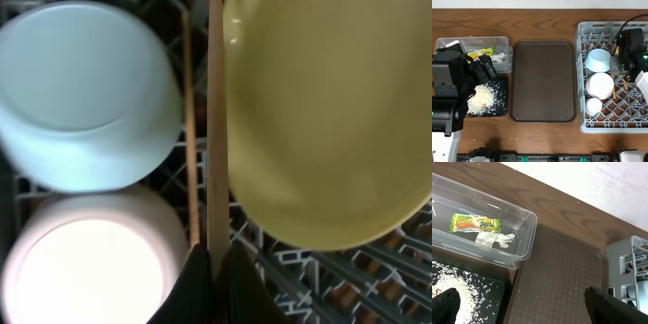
1. Estimate the left/right move needed to align the gripper with the napkin @ (x=494, y=239). In centimetres, please.
Left: 7.4 centimeters.
2. How far should I advance the hand so its fingertips are level with the napkin @ (x=494, y=239), in centimetres?
Roughly 29.4 centimeters.
3. Is the gripper going to be short of the wrapper @ (x=475, y=224) even after moving 50 centimeters in the direction it points? (Y/N)
N.
4. With respect to the gripper, is the wrapper @ (x=475, y=224) located on the left or on the right?
Left.
